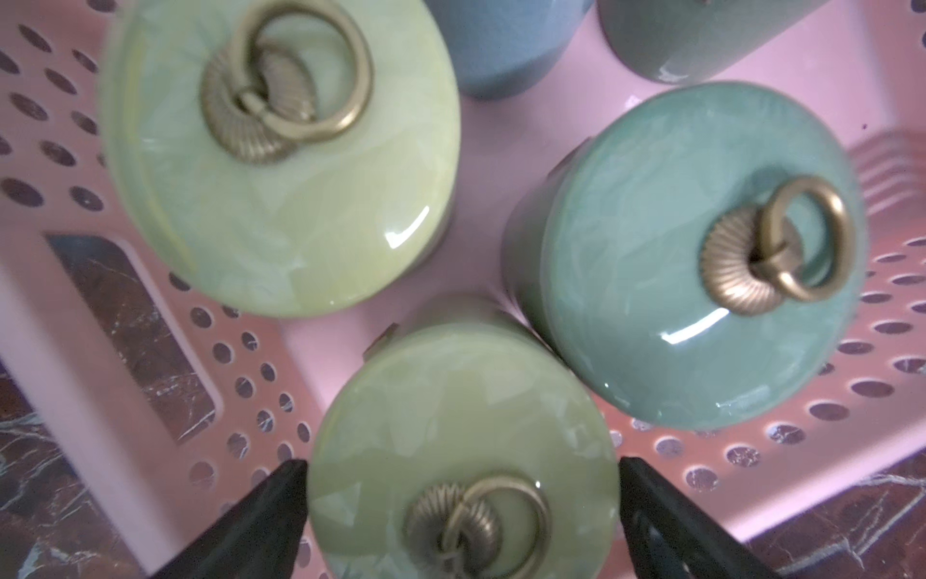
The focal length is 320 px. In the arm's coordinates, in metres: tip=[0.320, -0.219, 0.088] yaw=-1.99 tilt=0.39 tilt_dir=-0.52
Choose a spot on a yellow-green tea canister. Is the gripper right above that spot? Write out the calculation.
Yellow-green tea canister: at (452, 401)
Where the gripper would land: (462, 471)
Error right in the picture ≈ -0.004 m
Error up in the picture ≈ 0.028 m
Picture right, in the arm's axes = (cos(yaw), sin(yaw)) = (cos(-1.99), sin(-1.99)) = (-0.407, -0.913)
Picture up, in the arm's axes = (-sin(yaw), cos(yaw)) = (0.913, -0.407)
Move = error right * picture right + error up * picture up = -0.004 * (-0.407, -0.913) + 0.028 * (0.913, -0.407) = (0.027, -0.008) m
Target = tip + move = (0.320, -0.219) + (0.027, -0.008) = (0.347, -0.227) m
Distance to move = sqrt(0.027^2 + (-0.008)^2) = 0.028 m
Lined up (within 0.02 m)? 0.028 >= 0.02, so no
